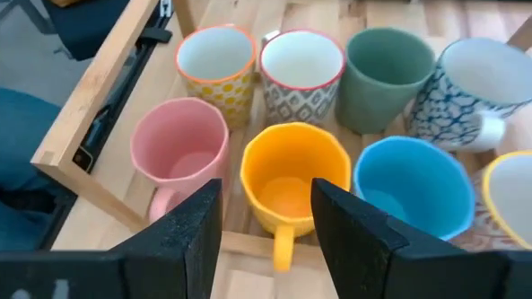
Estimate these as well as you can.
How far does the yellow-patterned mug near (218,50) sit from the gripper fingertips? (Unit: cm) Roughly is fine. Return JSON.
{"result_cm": 25}
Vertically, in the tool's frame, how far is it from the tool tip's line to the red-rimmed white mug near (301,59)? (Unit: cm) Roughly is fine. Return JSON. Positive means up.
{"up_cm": 3}
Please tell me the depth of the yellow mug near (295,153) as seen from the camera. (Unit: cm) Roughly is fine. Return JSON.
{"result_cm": 29}
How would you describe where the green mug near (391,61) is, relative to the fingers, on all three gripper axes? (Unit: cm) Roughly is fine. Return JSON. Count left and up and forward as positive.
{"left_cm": -16, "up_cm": 2, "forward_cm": 25}
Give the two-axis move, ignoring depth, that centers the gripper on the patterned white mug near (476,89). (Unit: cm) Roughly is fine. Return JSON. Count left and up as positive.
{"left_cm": -21, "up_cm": 0}
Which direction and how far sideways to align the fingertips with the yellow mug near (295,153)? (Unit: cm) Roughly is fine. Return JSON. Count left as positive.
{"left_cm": -4}
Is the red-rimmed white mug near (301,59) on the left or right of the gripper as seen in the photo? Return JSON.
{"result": "right"}
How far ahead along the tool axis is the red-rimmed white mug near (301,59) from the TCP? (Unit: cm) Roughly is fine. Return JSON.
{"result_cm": 22}
